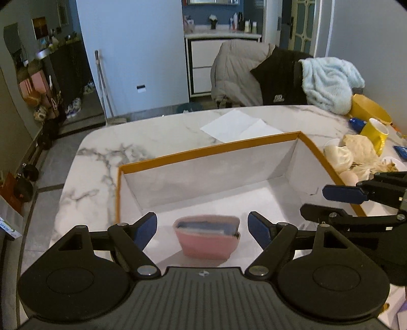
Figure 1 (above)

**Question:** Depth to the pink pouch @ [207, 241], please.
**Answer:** Roughly 0.21 metres from the viewpoint.

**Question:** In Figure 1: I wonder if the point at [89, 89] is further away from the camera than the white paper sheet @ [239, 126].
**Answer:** yes

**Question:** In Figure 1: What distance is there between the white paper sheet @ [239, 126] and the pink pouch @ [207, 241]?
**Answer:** That's roughly 0.36 metres.

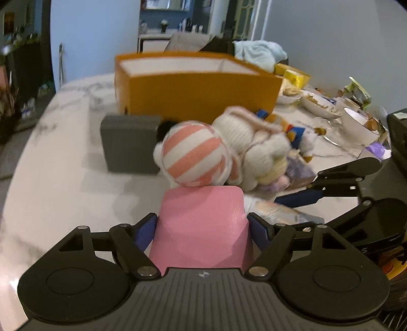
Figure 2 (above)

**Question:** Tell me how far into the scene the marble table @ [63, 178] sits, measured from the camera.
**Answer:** The camera is 0.22 metres from the marble table @ [63, 178].

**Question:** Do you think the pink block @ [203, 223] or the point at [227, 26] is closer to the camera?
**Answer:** I'd say the pink block @ [203, 223].

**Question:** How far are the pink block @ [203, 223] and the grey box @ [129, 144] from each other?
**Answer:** Looks like 0.15 metres.

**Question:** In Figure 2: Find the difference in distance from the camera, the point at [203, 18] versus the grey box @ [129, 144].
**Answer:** It's 1.53 metres farther away.

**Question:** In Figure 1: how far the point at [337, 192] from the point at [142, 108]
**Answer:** I'd say 1.96 metres.

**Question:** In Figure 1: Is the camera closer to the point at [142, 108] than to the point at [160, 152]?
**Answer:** no

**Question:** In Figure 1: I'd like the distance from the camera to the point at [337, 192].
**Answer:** Maybe 0.17 metres.

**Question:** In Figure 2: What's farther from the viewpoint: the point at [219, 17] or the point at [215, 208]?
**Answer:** Farther: the point at [219, 17]

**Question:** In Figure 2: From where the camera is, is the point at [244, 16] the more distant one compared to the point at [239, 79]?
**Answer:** yes

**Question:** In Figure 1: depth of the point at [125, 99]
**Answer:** Roughly 1.70 metres.

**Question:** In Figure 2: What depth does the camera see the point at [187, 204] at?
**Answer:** About 0.13 metres from the camera.

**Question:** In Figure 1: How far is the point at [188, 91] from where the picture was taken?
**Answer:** It's roughly 1.83 metres from the lens.

